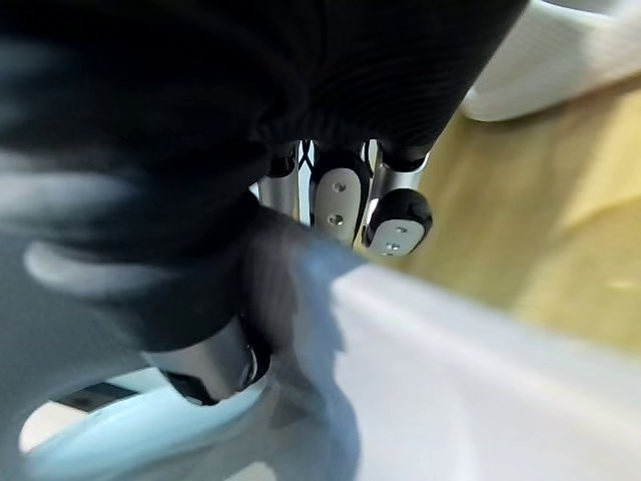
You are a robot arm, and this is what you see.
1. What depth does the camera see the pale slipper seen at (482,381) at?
59 mm.
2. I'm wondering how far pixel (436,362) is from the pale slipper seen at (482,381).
9 mm.
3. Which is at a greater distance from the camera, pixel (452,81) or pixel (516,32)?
Pixel (516,32).
